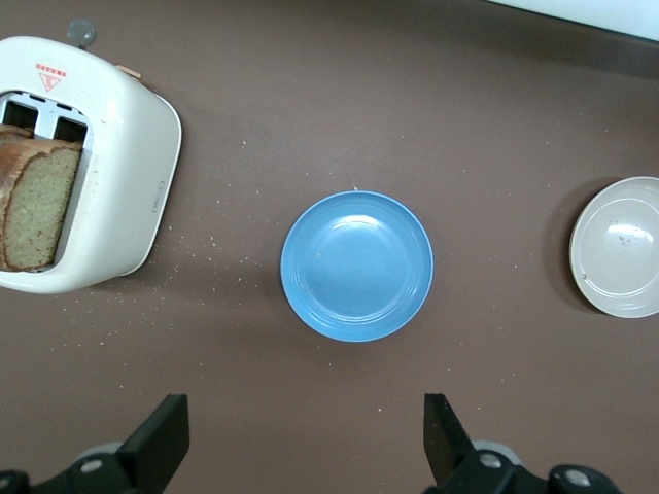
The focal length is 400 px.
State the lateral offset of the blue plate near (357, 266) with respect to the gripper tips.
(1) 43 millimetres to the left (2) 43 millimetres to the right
2
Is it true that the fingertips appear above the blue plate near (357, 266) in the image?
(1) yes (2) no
2
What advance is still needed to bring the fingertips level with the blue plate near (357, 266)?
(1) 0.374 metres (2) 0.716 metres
1
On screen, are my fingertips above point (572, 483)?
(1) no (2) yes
2
